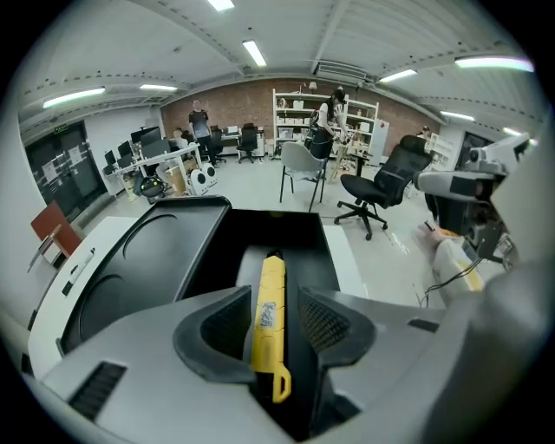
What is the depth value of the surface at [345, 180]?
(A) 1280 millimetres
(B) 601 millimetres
A
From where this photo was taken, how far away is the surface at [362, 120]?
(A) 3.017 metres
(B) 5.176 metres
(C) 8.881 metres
A
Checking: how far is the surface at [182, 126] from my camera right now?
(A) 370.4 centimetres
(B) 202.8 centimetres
A
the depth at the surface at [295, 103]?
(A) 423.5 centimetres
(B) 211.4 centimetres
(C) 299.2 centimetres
C
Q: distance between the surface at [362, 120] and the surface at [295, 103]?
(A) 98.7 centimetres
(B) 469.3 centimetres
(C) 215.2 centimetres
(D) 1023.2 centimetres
C
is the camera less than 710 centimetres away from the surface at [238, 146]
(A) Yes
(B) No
A
